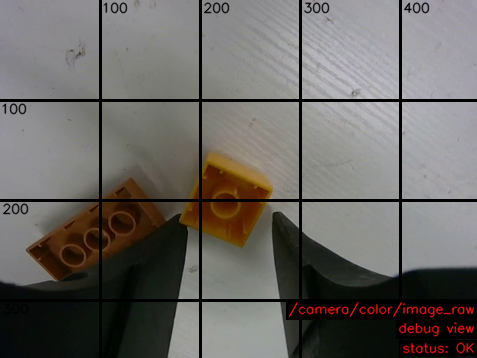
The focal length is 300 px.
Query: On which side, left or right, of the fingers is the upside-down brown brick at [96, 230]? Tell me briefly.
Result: Hmm, left.
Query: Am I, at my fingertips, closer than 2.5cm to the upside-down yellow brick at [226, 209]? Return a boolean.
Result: true
